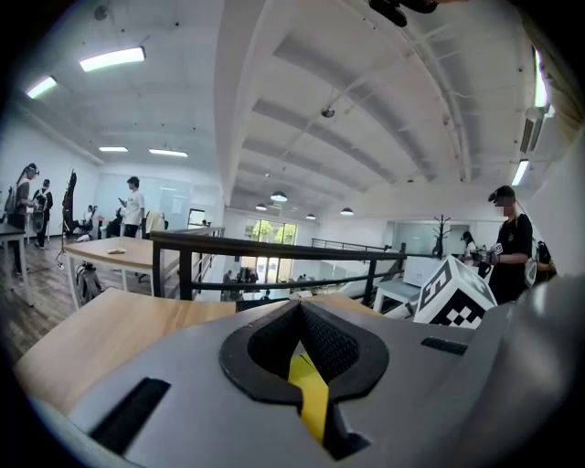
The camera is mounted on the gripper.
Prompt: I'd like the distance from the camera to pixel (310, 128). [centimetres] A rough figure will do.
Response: Around 288 centimetres.

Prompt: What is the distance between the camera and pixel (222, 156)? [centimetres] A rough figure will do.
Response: Around 191 centimetres.

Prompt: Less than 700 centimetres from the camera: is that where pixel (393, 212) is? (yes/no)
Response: Yes.

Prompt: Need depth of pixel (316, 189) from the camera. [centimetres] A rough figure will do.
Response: Around 611 centimetres.

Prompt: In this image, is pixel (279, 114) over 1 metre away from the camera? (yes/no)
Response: Yes.

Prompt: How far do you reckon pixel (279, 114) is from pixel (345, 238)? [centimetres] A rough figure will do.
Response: Around 551 centimetres.

